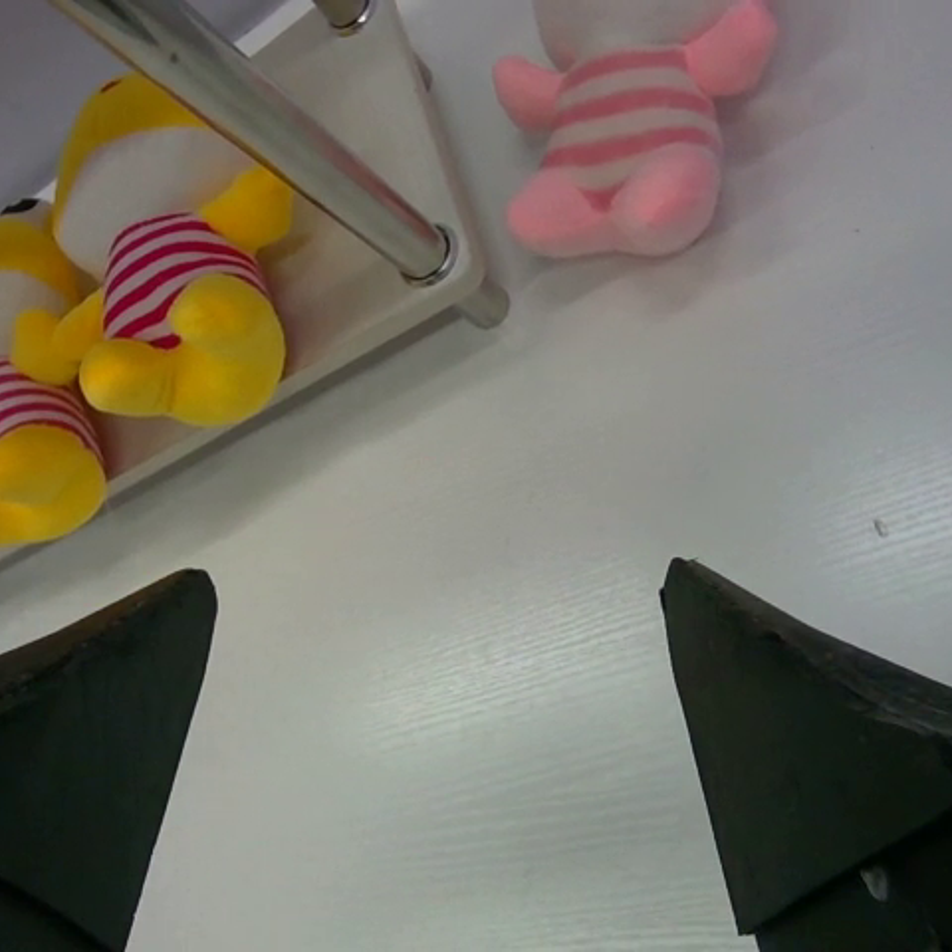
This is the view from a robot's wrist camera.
<question>Operator question: is the pink-striped toy at (625, 179) to the gripper's left in this view?
(a) Yes (b) No</question>
<answer>(b) No</answer>
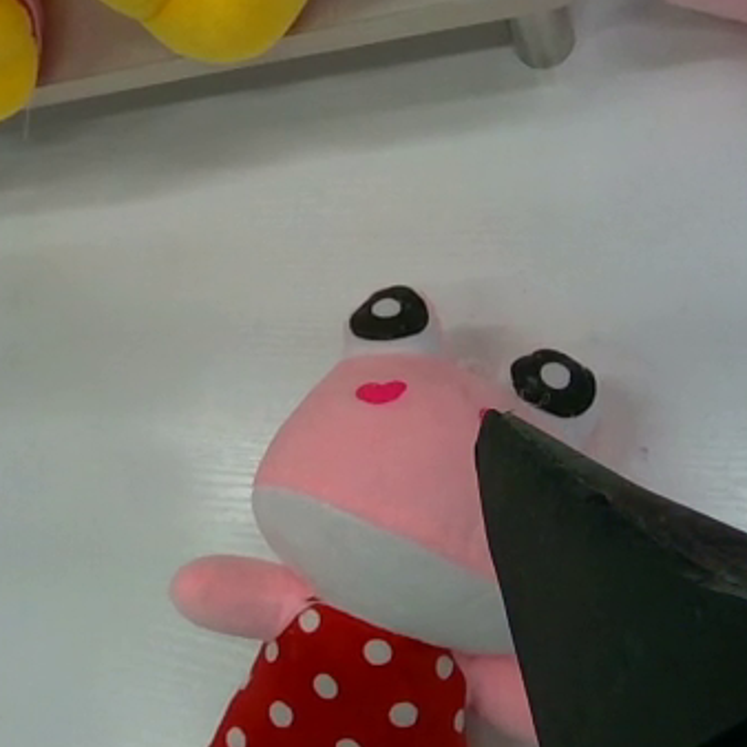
<question>Operator question: is the polka-dot toy at (341, 732) to the gripper's left in this view?
(a) No (b) Yes</question>
<answer>(a) No</answer>
